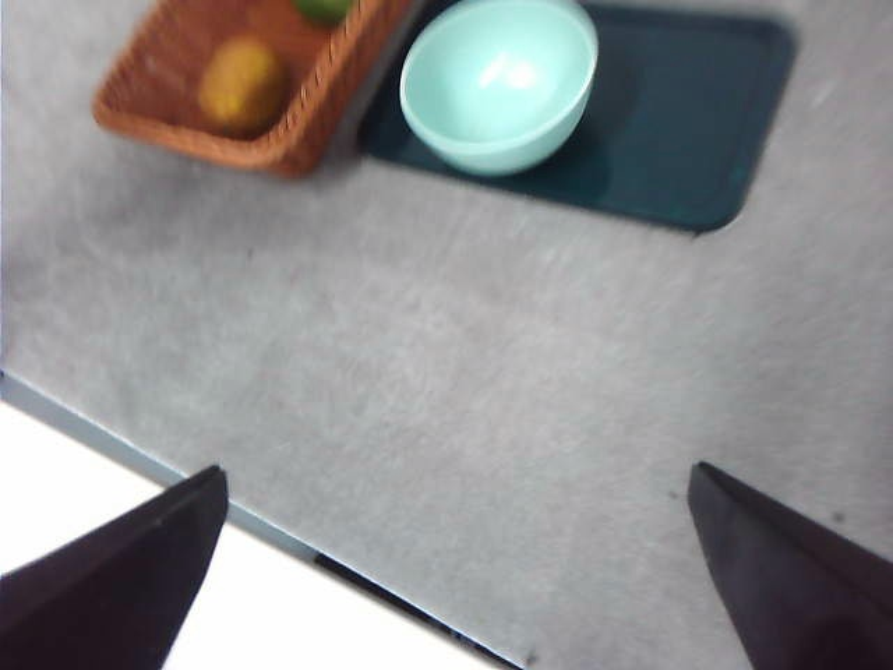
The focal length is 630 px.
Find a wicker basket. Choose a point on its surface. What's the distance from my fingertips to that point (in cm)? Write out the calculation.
Where the fingertips would meet: pixel (462, 484), depth: about 12.3 cm
Wicker basket: pixel (300, 133), depth: about 40.4 cm
Ahead = object depth - fingertip depth = 40.4 - 12.3 = 28.1 cm
Right of the fingertips: about -10.2 cm
Down from the fingertips: about -15.8 cm
Total distance = sqrt(ahead^2 + right^2 + down^2) = sqrt(28.1^2 + (-10.2)^2 + (-15.8)^2) = 33.8 cm
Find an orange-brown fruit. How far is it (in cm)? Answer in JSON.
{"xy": [240, 83], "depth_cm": 43.9}
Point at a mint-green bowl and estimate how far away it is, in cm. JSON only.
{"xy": [498, 80], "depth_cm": 43.1}
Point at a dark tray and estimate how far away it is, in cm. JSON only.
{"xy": [684, 110], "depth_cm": 39.5}
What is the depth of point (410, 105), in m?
0.388
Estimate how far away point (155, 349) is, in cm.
44.3
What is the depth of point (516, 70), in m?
0.426
